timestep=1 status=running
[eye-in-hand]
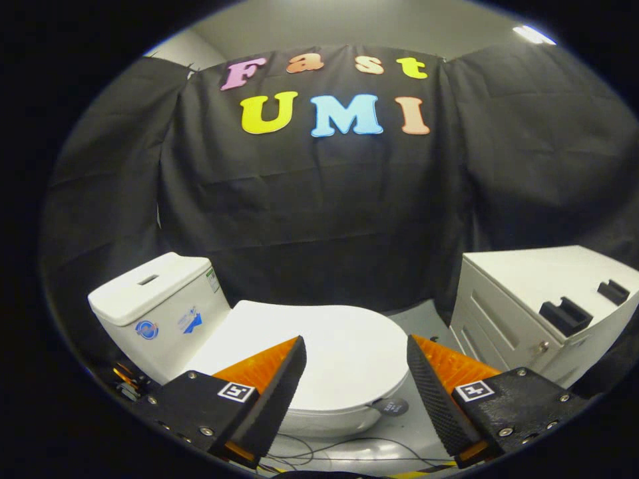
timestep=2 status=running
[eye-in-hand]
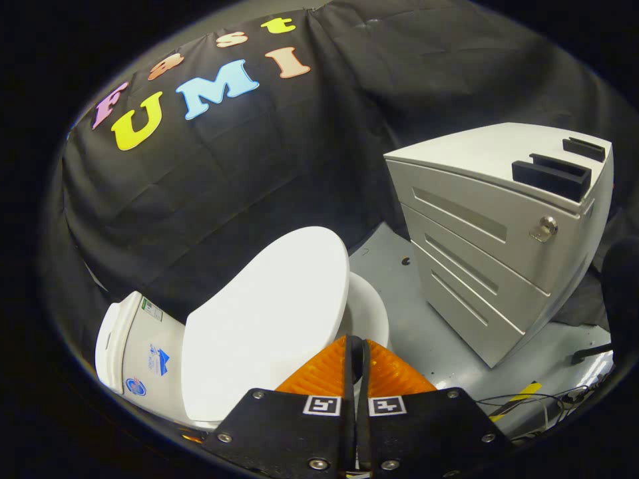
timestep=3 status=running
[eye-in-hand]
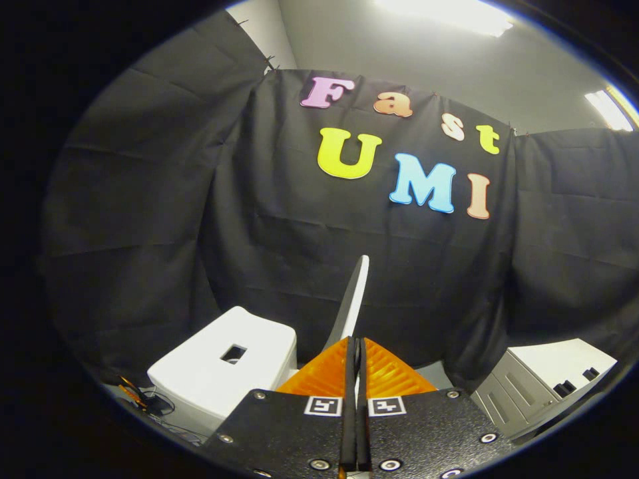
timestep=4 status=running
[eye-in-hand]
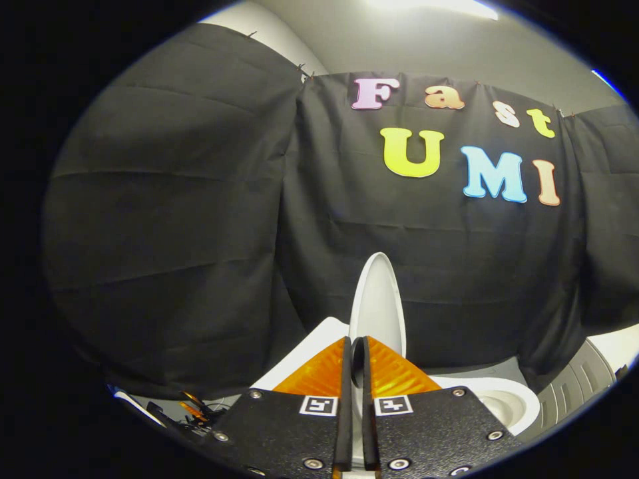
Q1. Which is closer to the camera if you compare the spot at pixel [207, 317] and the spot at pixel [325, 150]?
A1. The spot at pixel [207, 317]

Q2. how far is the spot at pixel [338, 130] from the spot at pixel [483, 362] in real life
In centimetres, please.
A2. ~174.3 cm

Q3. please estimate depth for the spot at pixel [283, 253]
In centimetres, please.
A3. ~106.4 cm

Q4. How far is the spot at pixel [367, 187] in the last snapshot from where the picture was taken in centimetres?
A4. ~99.5 cm

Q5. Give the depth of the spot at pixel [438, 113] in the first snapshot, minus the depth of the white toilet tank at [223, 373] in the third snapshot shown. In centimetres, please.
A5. 66.7 cm

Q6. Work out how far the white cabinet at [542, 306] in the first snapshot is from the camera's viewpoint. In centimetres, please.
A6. ~14.3 cm

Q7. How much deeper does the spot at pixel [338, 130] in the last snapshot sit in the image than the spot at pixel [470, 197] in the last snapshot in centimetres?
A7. ~22.0 cm

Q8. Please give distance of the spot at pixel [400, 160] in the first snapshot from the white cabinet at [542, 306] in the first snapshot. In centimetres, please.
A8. ~103.3 cm

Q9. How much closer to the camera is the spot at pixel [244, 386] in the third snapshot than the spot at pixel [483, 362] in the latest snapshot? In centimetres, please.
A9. 51.1 cm

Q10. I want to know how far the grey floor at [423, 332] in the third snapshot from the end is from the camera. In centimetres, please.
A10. ~53.2 cm

